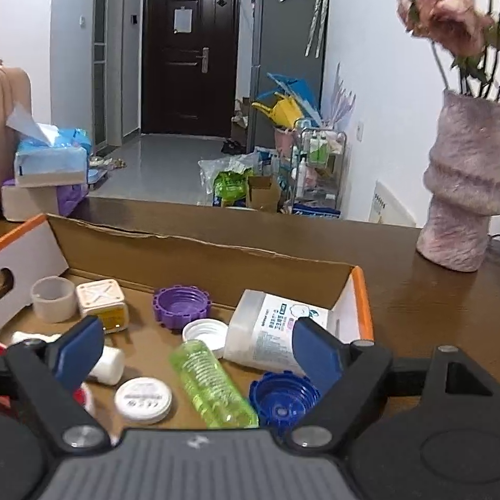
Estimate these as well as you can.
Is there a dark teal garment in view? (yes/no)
No
The white lid at [144, 400] is how far from the camera? Answer in a sentence. Write NOT_FOUND for anything that's not in the picture.
I'd say 25.5 cm.
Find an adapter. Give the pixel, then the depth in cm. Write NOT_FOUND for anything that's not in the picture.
NOT_FOUND
